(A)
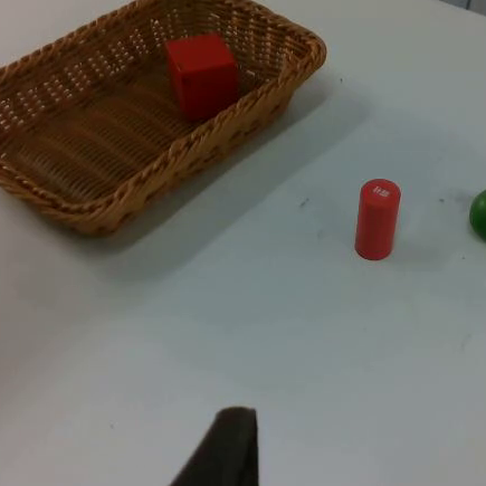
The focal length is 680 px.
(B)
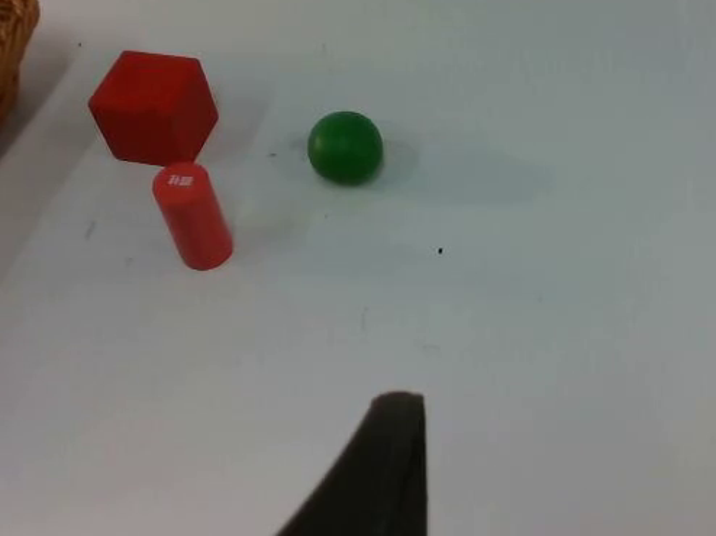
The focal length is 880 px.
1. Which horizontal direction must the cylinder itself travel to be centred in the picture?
right
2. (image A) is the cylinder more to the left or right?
right
